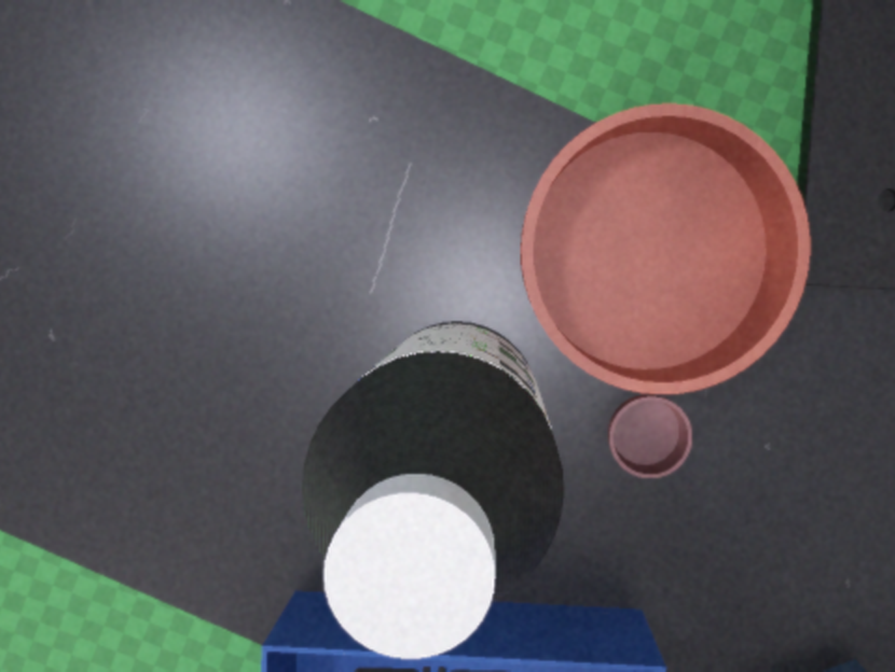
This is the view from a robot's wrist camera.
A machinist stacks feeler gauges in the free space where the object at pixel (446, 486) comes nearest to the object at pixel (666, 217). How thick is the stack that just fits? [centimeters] 1.3 cm
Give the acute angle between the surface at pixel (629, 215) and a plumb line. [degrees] 90°
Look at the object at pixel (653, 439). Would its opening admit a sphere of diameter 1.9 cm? yes
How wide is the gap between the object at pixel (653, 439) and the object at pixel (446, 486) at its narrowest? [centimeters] 2.8 cm
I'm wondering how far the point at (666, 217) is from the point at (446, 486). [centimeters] 19.1 cm
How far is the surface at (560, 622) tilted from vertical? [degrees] 0°
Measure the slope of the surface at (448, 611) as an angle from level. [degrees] 0°
